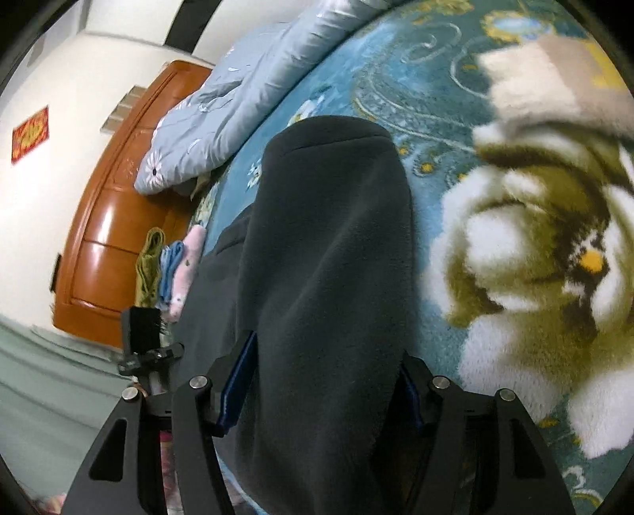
Distance (the wooden headboard seen at (114, 222), point (386, 361))	45 inches
Distance (point (341, 454), the pale blue quilt seen at (245, 91))	30 inches
Distance (point (148, 182), point (265, 205))	36 inches
Distance (point (293, 191), point (155, 109))	56 inches
distance camera to point (386, 361)	3 inches
the wooden headboard seen at (114, 222) z-depth	30 inches
